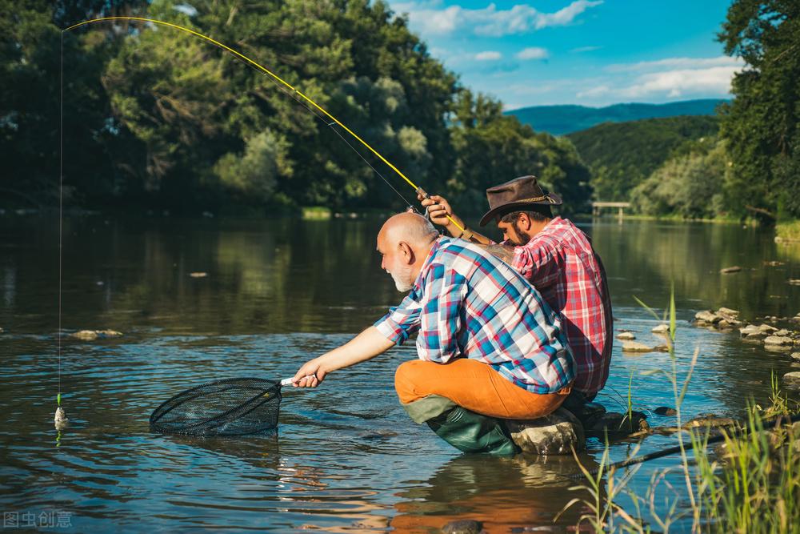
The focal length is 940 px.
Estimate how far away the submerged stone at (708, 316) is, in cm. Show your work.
Edge pixels: (694, 318), (723, 318)
Real size: about 41.1 cm
Size in pixels = 723 - 694 = 29 px
Depth = focal length * real size / size in pixels = 940 * 41.1 / 29 = 1332.2 cm
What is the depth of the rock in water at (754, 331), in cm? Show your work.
Edge pixels: (739, 334), (766, 332)
Real size: about 33.3 cm
Size in pixels = sqrt((766 - 739)^2 + (334 - 332)^2) = 27 px
Depth = focal length * real size / size in pixels = 940 * 33.3 / 27 = 1159.3 cm
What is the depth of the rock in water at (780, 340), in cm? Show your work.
Edge pixels: (763, 339), (793, 342)
Real size: about 35.0 cm
Size in pixels = sqrt((793 - 763)^2 + (342 - 339)^2) = 30 px
Depth = focal length * real size / size in pixels = 940 * 35.0 / 30 = 1096.7 cm
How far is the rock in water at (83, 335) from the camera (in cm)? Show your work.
Edge pixels: (70, 335), (99, 335)
Real size: about 33.3 cm
Size in pixels = 99 - 70 = 29 px
Depth = focal length * real size / size in pixels = 940 * 33.3 / 29 = 1079.4 cm
